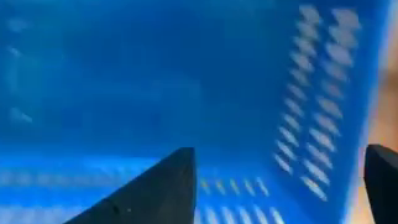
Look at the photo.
<question>whats the distance to the blue basket located at [135, 80] from the gripper fingers
A: 50mm B: 98mm C: 13mm D: 26mm</question>
<answer>B</answer>
